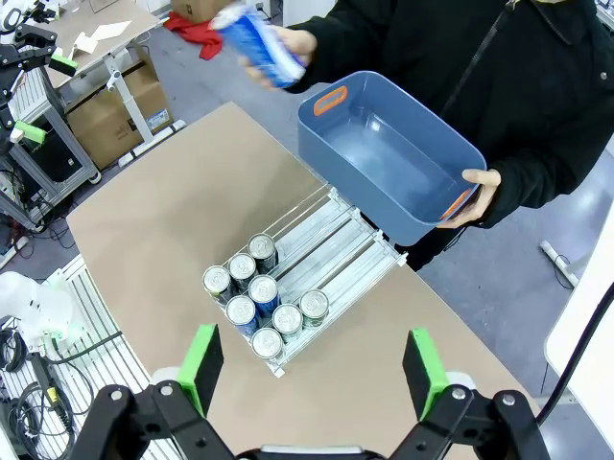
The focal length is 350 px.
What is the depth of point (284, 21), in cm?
224.2
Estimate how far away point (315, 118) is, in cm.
56.8
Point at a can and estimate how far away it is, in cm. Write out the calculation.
Position in the image: (260, 305)
Edges: (255, 277), (274, 308)
Size in pixels = √((274 − 255)² + (308 − 277)²) = 36 px
True size ≈ 6.5 cm
Depth = focal length × true size / size in pixels = 350 × 6.5 / 36 = 63.2 cm
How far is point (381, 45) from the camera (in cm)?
63.0
